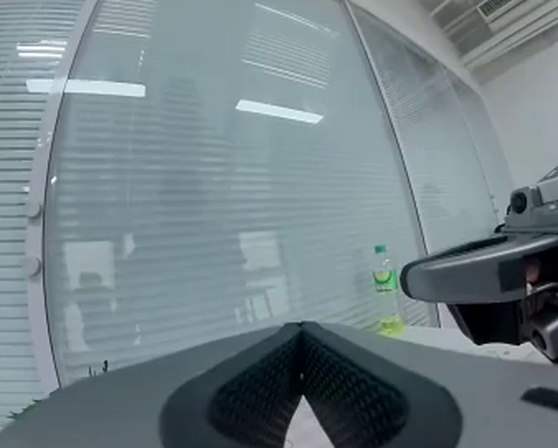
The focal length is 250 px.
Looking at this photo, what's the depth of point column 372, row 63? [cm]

~97.5 centimetres

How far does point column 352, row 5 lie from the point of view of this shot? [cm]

~106.4 centimetres

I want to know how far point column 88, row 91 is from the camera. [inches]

~17.5 inches

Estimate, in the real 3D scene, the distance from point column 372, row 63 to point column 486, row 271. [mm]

~1207 millimetres

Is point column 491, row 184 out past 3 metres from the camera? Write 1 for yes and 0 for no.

0

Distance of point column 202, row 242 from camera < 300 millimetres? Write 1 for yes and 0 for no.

0

